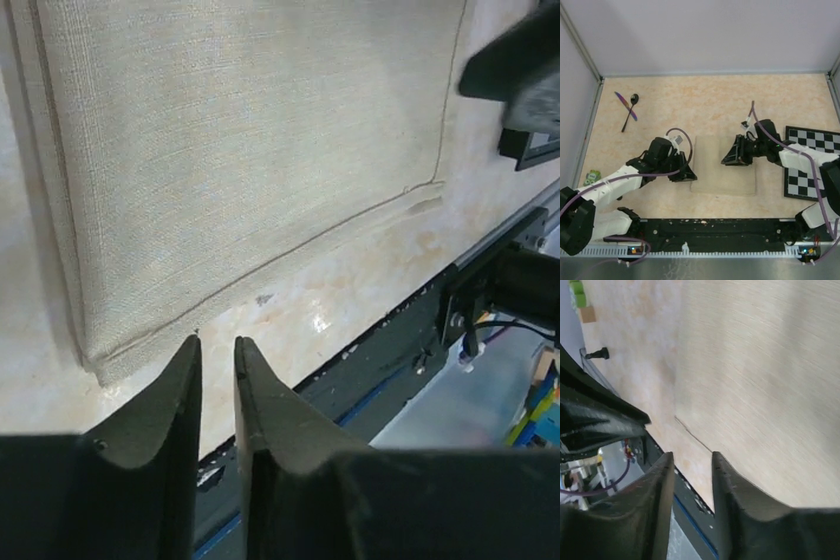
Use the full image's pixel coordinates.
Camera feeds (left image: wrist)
Estimate how far the napkin @ x=241, y=154 sits to the left or right of the gripper tips.
Answer:
Right: 0.9 cm.
fingertips to the napkin @ x=241, y=154, forward component along the gripper's axis only?
Answer:
9.3 cm.
